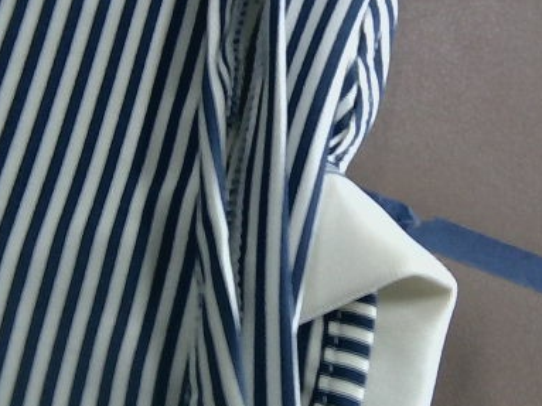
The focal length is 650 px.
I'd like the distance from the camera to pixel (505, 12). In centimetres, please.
20.4 centimetres.

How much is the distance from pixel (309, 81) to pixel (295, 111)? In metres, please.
0.009 metres.

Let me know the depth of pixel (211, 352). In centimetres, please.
15.2 centimetres.

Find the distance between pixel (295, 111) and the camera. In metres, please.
0.167 metres.

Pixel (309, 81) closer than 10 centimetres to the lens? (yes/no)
No.

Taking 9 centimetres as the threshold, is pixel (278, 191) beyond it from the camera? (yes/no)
Yes.

